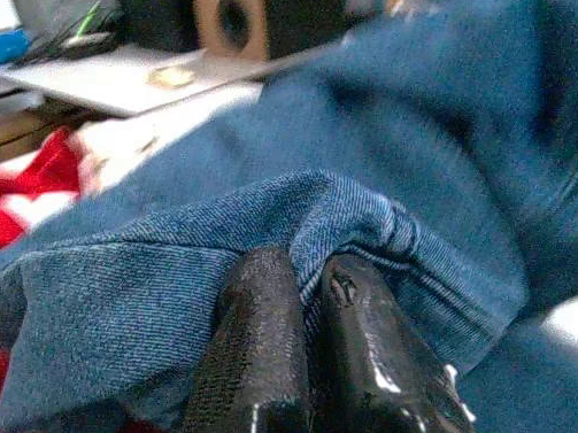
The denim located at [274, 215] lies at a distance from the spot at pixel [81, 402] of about 0.053 metres.
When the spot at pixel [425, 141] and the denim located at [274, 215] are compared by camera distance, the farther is the spot at pixel [425, 141].
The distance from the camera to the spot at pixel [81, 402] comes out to 0.085 metres.
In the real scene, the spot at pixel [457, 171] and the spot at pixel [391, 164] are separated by 0.016 metres, point to point.
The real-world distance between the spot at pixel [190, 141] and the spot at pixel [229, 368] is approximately 0.090 metres.
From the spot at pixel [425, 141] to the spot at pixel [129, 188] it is 0.080 metres.
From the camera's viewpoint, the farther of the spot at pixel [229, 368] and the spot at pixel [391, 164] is the spot at pixel [391, 164].
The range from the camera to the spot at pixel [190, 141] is 0.137 metres.
